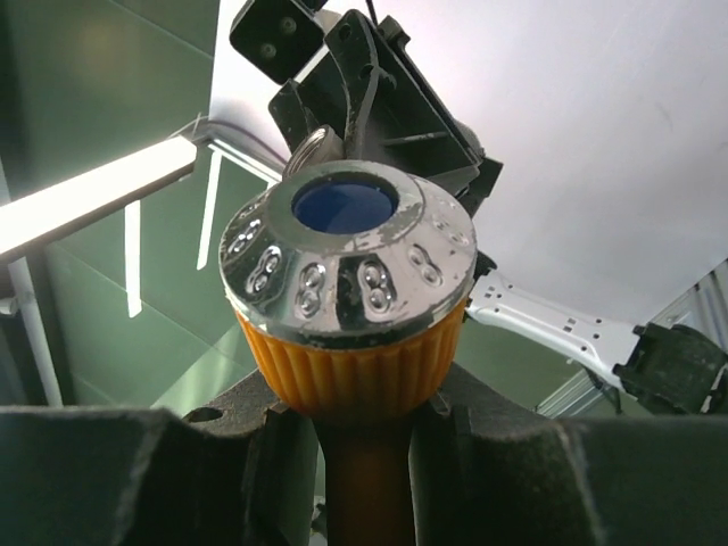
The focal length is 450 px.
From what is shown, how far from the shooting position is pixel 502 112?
26.64 inches

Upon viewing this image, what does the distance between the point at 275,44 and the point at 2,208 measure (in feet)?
1.695

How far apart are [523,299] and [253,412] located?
20.07 inches

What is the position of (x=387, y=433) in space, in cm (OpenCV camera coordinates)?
(0.4, 3.3, 9.1)

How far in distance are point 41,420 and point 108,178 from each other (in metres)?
0.752

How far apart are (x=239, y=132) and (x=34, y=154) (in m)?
0.981

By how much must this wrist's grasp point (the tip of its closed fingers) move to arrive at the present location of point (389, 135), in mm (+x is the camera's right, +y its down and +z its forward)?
(12, -78, 49)

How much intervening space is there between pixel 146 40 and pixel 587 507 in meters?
1.257

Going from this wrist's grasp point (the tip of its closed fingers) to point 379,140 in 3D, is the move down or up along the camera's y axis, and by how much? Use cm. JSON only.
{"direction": "up", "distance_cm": 7.2}

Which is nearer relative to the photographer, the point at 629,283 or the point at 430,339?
the point at 430,339

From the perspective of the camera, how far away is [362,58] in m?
0.205

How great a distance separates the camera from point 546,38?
1.975 ft

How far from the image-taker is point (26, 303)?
191.6 cm

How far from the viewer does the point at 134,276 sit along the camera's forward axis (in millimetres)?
1576

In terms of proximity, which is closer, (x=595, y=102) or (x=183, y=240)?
(x=595, y=102)

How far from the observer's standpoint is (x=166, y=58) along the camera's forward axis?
1.028 meters

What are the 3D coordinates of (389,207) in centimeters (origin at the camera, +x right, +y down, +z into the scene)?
(0.3, -1.0, 6.8)

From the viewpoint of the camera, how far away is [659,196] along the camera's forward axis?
0.648 m

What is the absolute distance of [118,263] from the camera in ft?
5.151

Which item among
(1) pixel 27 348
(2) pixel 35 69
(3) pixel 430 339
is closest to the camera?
(3) pixel 430 339

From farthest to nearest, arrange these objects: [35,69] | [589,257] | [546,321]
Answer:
1. [35,69]
2. [589,257]
3. [546,321]

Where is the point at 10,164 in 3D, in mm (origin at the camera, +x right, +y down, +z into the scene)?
(-1219, -371, 1502)

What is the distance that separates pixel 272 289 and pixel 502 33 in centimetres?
68.5

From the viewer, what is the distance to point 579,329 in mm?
488

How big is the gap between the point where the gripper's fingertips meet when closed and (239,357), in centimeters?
153.1

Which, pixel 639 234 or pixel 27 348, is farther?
pixel 27 348

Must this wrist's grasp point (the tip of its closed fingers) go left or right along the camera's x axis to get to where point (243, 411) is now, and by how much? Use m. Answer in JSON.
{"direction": "left", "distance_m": 0.019}
